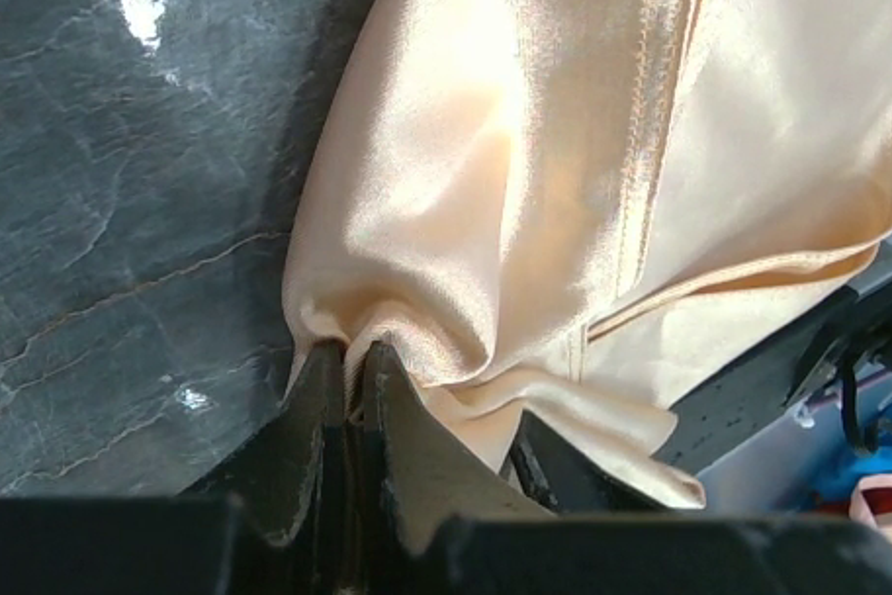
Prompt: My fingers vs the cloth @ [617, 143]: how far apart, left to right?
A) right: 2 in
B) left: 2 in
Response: A

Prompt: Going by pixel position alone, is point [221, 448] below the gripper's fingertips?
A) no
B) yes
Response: B

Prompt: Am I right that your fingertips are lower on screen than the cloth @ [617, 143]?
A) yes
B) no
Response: A

